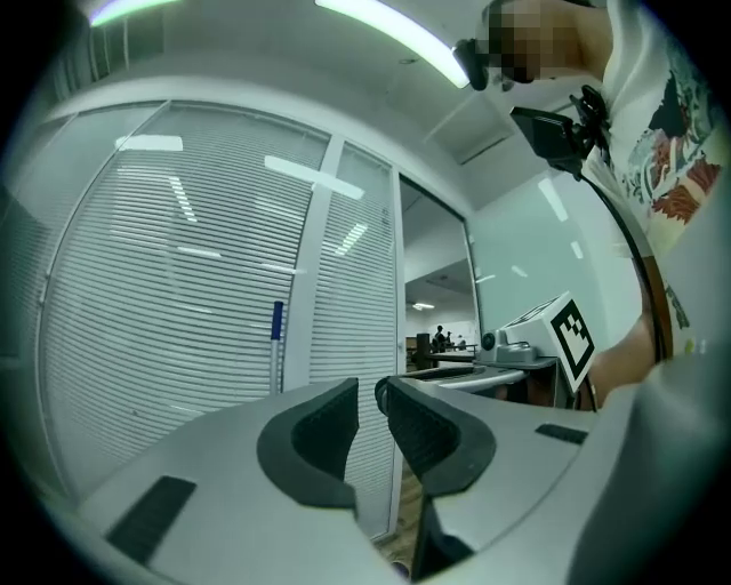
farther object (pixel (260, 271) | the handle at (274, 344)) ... Pixel (260, 271).
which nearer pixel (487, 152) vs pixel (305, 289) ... Pixel (305, 289).
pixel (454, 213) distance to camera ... 150.1 centimetres.
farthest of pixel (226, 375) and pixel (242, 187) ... Pixel (242, 187).
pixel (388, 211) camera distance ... 97.3 centimetres.
